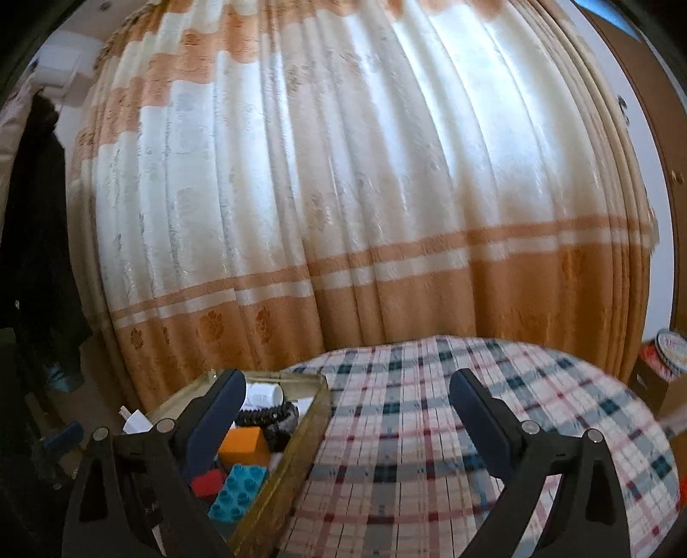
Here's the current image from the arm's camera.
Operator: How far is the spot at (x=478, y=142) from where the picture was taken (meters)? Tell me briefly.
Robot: The distance between the lens and the spot at (x=478, y=142) is 0.419 m.
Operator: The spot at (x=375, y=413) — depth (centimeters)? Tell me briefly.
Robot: Along the camera's viewing axis, the spot at (x=375, y=413) is 29.8 cm out.
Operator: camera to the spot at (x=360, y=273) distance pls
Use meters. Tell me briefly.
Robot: Relative to the camera, the spot at (x=360, y=273) sits at a depth of 0.516 m.
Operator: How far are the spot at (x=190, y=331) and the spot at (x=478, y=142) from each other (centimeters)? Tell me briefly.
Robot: From the spot at (x=190, y=331) to the spot at (x=478, y=142) it is 82.8 cm.
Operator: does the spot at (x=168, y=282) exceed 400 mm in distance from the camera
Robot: Yes.
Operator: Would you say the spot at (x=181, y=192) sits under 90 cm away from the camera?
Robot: Yes.
